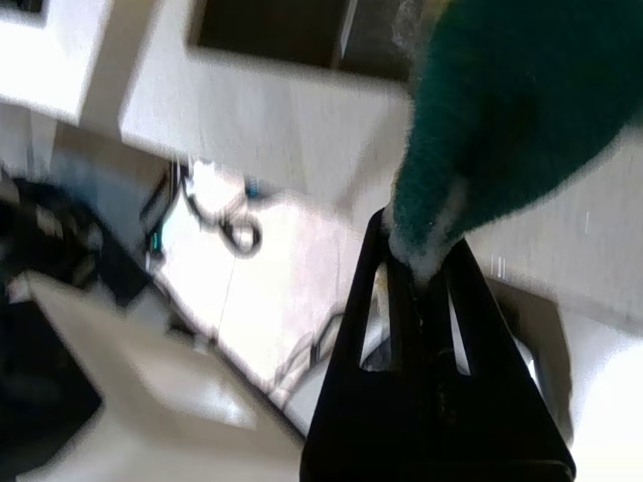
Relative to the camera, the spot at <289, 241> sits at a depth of 135.4 cm.
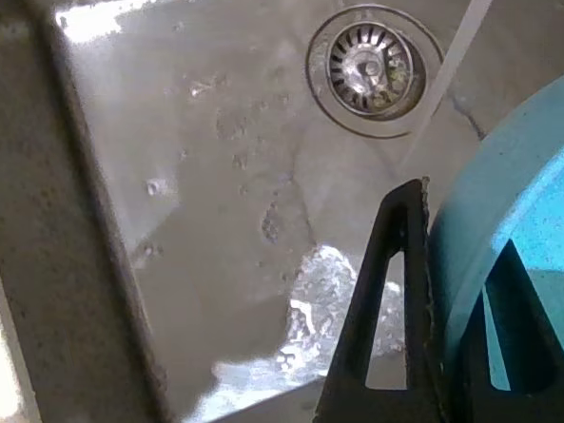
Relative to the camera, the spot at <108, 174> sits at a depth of 46.6 cm.
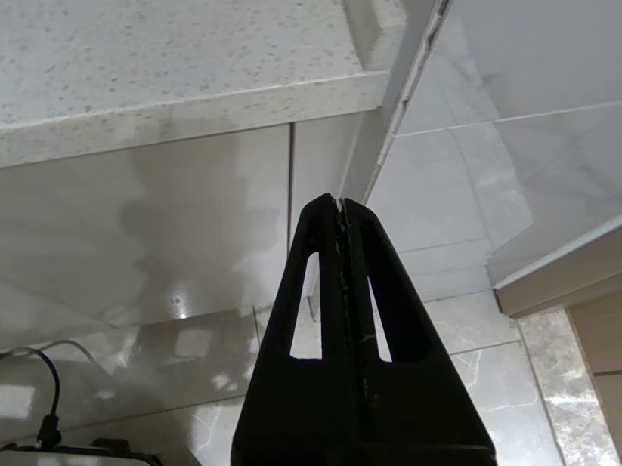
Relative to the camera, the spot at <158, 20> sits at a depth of 30.0 cm.
